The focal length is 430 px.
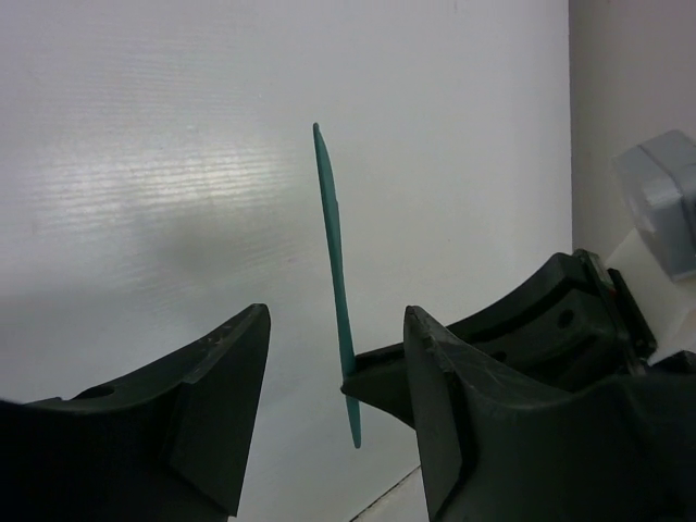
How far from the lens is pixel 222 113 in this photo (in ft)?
0.938

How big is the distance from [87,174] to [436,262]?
320mm

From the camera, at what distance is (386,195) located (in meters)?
0.391

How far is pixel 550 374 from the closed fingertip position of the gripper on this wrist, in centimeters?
8.9

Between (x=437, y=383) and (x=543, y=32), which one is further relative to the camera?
(x=543, y=32)

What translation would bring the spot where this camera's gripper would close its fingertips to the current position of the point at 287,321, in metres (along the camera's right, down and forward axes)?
(-0.044, 0.026, 0.184)

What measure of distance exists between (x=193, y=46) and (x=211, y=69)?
1.7 centimetres

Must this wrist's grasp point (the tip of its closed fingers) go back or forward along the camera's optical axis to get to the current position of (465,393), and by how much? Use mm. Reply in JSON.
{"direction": "back", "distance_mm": 77}

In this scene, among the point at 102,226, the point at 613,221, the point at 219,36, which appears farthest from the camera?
the point at 613,221

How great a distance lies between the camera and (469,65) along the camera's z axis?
17.95 inches

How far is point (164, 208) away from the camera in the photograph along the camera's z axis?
267 millimetres

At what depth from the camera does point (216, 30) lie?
279mm

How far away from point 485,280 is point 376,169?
0.216 m

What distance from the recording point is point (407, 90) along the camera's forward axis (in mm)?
397

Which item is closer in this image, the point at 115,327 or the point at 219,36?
the point at 115,327

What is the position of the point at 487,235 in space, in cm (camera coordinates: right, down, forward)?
(16.3, -3.7, 50.5)

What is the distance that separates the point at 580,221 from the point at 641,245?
2.017ft

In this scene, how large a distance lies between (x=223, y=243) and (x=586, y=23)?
66.0 centimetres

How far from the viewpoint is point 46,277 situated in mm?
230

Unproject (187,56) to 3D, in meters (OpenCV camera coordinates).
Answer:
(-0.104, -0.134, 0.268)

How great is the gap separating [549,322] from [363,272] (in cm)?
22.7

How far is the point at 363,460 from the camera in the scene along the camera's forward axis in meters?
0.403

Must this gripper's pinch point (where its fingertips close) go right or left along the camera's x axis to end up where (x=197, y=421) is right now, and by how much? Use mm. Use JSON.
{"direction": "left", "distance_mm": 24}

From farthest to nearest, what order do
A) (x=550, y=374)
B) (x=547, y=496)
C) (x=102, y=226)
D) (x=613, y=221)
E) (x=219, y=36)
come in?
1. (x=613, y=221)
2. (x=219, y=36)
3. (x=102, y=226)
4. (x=550, y=374)
5. (x=547, y=496)

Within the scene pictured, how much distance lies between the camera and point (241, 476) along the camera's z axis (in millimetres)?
113

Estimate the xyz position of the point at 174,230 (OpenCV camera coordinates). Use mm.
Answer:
(-113, -24, 272)

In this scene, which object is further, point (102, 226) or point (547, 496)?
point (102, 226)
